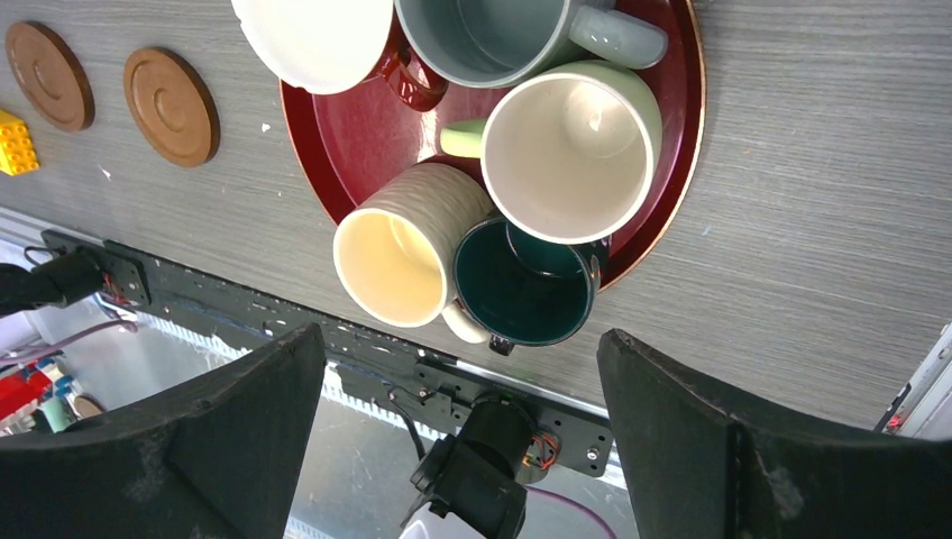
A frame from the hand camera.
Prompt: gripper has to go right for the red tray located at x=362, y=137? Yes or no?
Response: No

Prompt: gripper has to go right for the dark teal cup? Yes or no?
Response: Yes

Prompt: Guess how far the red tray is from the lens. I need it in meters.
Response: 0.391 m

